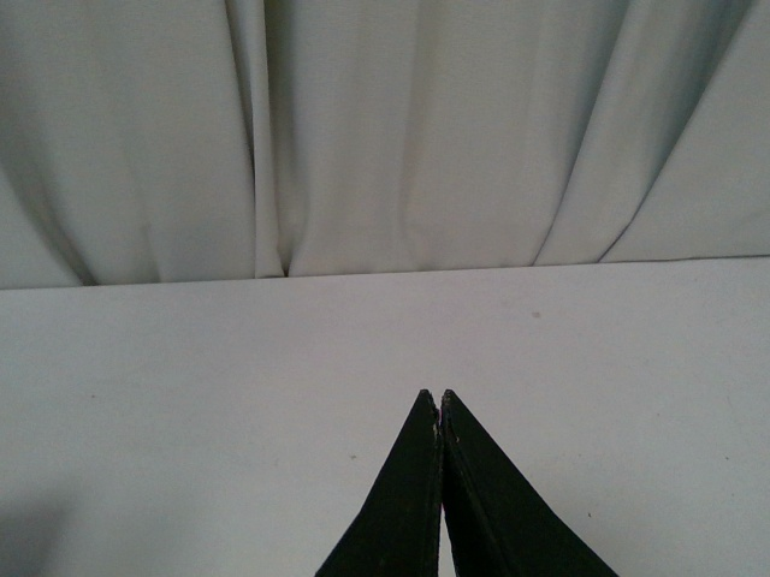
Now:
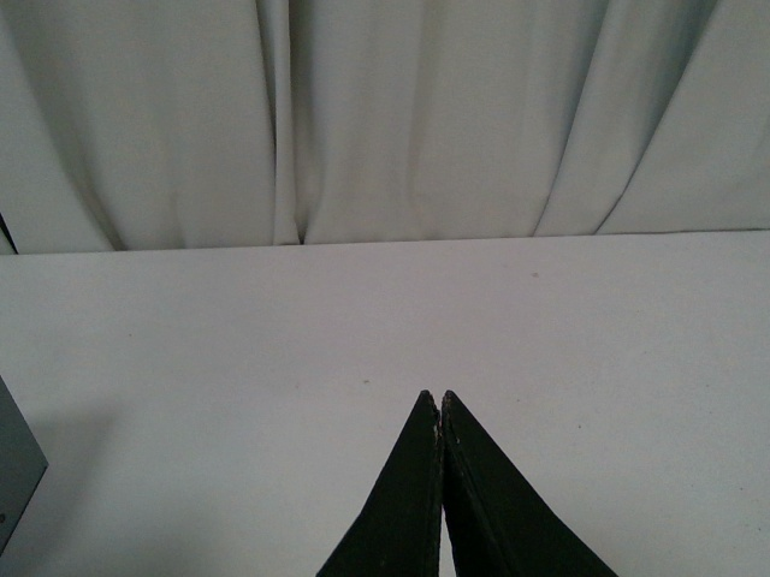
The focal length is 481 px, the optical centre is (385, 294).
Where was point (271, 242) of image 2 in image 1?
[252, 274]
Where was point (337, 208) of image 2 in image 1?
[324, 238]
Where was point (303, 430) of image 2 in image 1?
[281, 520]
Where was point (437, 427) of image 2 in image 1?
on the gripper
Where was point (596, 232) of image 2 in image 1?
[600, 260]
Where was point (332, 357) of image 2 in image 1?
[316, 420]
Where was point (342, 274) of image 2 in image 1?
[329, 313]
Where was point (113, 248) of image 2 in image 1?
[81, 283]
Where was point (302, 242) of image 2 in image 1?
[286, 274]
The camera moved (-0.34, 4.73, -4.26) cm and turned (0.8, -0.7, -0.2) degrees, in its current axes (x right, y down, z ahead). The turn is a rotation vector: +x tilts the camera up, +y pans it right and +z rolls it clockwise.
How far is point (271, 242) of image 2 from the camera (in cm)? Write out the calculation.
In image 1: (252, 274)
Lens distortion: small
Without the rotation = (252, 274) rotated by (-0.8, 0.7, 0.2) degrees = (258, 280)
Parallax in y = 280 - 242 = 38 px
Pixels from centre = 280 - 294 = -14 px
Depth = (focal length * move down - pixels from centre * move ahead) / parallax = (481 * 4.73 - (-14) * (-4.26)) / 38 = (2275.13 - 59.64) / 38 = 2215.49 / 38 = 58.3 cm
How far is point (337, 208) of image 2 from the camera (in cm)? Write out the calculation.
In image 1: (324, 238)
Lens distortion: small
Without the rotation = (324, 238) rotated by (-0.8, 0.7, 0.2) degrees = (330, 245)
Parallax in y = 245 - 208 = 37 px
Pixels from centre = 245 - 294 = -49 px
Depth = (focal length * move down - pixels from centre * move ahead) / parallax = (481 * 4.73 - (-49) * (-4.26)) / 37 = (2275.13 - 208.74) / 37 = 2066.39 / 37 = 55.8 cm
